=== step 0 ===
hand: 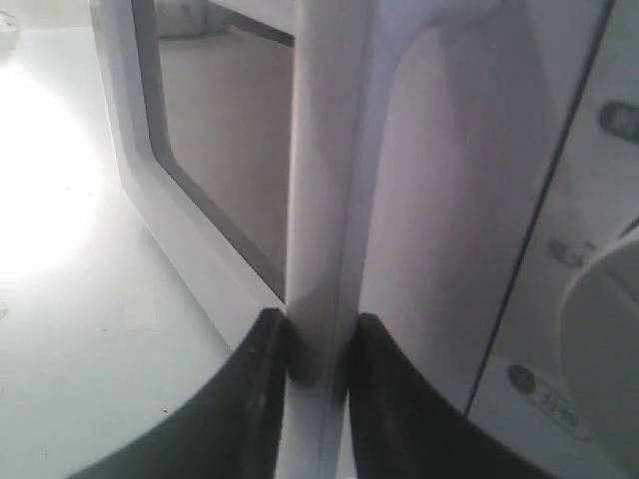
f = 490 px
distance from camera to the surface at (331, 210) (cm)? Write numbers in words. Ten centimetres
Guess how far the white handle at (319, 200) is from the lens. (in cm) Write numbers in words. Ten centimetres
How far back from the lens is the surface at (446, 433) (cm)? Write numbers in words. Seven centimetres
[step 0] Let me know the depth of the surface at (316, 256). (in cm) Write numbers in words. Ten centimetres
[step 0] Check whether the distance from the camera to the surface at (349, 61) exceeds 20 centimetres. Nope
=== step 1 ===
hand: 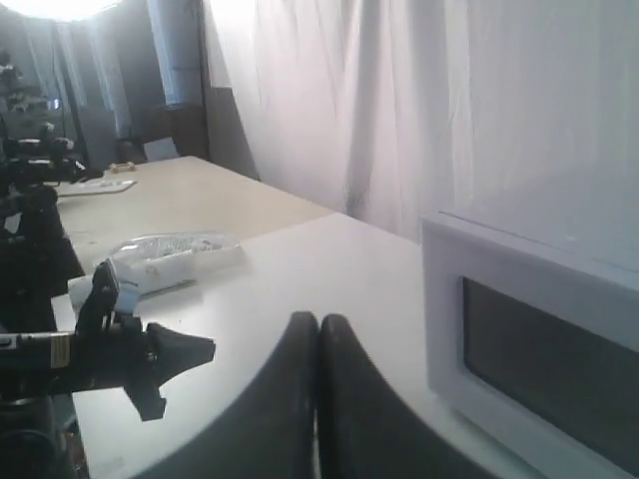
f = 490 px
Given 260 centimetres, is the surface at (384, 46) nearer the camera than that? Yep
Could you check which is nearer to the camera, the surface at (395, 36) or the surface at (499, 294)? The surface at (499, 294)
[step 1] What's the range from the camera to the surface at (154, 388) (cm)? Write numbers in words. Forty-eight centimetres
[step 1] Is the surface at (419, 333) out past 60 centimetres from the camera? Yep
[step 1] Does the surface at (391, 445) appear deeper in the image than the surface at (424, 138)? Nope
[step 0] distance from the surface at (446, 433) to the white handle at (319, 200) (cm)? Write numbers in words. Five centimetres
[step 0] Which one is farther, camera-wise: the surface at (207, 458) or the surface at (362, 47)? The surface at (362, 47)
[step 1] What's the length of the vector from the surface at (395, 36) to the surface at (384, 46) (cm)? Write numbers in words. Six centimetres
